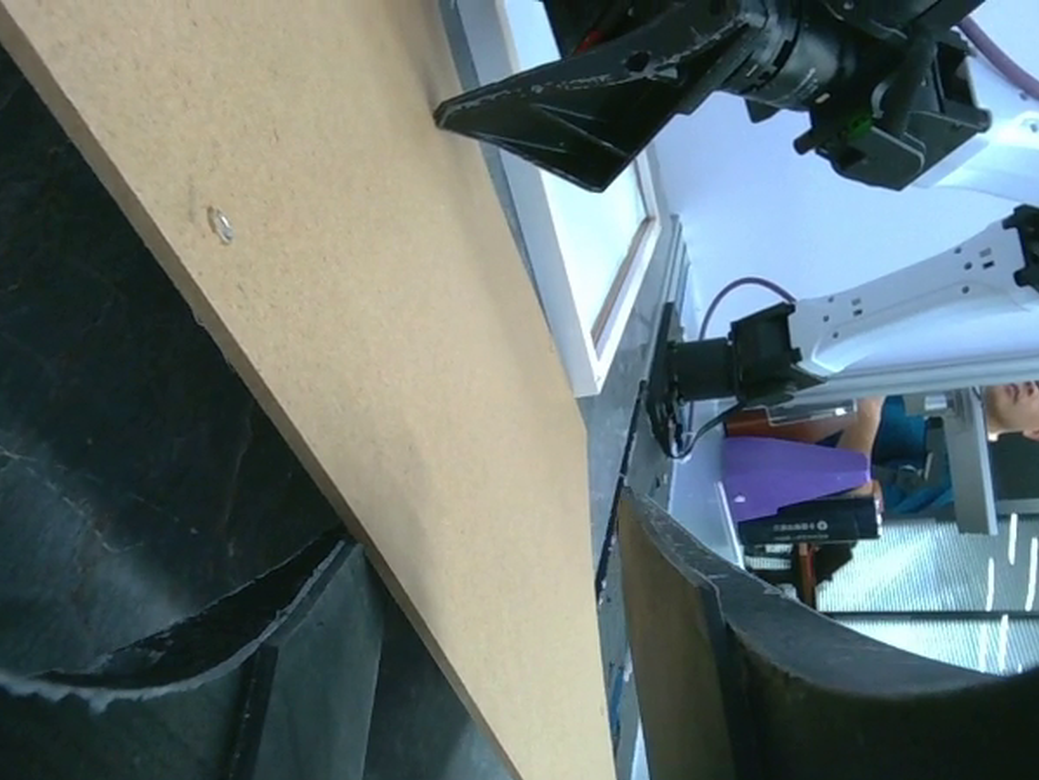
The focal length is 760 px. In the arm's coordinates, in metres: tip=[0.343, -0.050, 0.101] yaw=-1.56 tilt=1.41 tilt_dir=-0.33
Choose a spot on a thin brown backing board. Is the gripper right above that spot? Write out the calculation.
Thin brown backing board: at (240, 108)
Spot straight below the gripper: (164, 543)
Error right in the picture ~ -0.040 m (as if seen from straight overhead; perspective puts the point's pixel right of the landing spot)
Error up in the picture ~ 0.081 m
Picture right, in the arm's axes = (cos(yaw), sin(yaw)) = (cos(-1.56), sin(-1.56)) = (0.011, -1.000)
Picture up, in the arm's axes = (-sin(yaw), cos(yaw)) = (1.000, 0.011)
Move = error right * picture right + error up * picture up = -0.040 * (0.011, -1.000) + 0.081 * (1.000, 0.011) = (0.081, 0.041) m
Goal = tip + move = (0.343, -0.050) + (0.081, 0.041) = (0.424, -0.009) m
Distance to move = sqrt(0.081**2 + 0.041**2) = 0.091 m
Lined up (within 0.02 m)? 0.091 >= 0.02, so no
